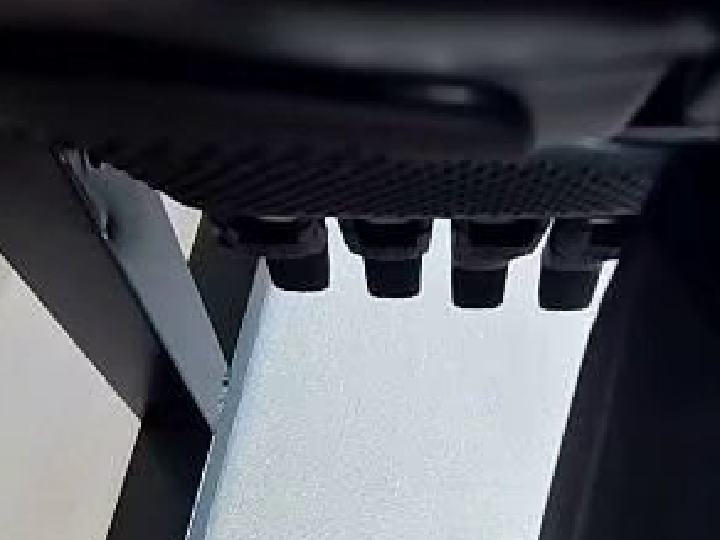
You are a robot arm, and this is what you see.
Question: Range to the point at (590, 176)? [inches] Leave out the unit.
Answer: 2.3

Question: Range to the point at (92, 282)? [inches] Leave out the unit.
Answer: 4.8

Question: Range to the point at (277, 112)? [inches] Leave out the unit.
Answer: 2.3

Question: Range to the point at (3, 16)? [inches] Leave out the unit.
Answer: 2.2

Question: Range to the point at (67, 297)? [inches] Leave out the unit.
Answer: 4.9

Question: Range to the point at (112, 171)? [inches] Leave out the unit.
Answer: 4.2

